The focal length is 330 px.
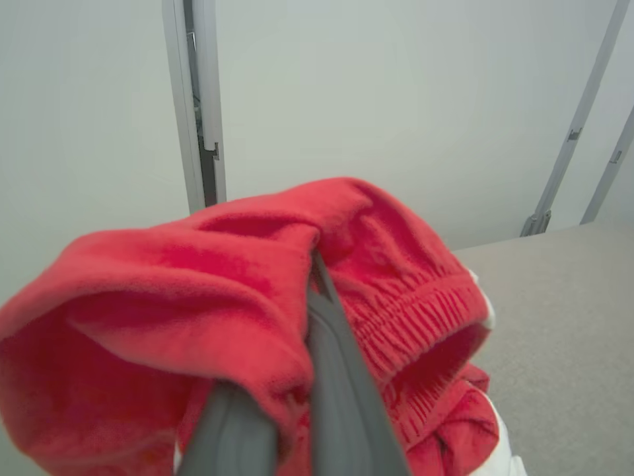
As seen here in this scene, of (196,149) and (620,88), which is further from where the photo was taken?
(620,88)

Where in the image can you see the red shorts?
[175, 290]

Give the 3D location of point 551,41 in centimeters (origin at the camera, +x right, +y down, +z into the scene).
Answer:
(57.3, -48.1, 79.2)

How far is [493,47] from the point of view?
0.729 m

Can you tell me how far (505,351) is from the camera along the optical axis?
36.9cm

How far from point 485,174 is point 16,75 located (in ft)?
3.419

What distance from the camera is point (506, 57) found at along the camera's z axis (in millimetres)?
760

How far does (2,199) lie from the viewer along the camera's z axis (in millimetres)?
472

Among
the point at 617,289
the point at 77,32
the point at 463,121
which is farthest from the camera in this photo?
the point at 463,121

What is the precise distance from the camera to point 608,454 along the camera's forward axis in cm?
27.3

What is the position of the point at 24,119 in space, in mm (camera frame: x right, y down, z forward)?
(-436, -176, 440)

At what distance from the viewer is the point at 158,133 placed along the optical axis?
53.4cm

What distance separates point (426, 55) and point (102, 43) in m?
0.594

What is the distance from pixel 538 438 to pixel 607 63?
3.567 ft

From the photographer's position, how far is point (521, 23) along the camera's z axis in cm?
72.9

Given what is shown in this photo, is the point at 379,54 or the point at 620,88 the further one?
the point at 620,88

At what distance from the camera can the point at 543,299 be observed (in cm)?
45.7

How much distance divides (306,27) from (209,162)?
0.294m
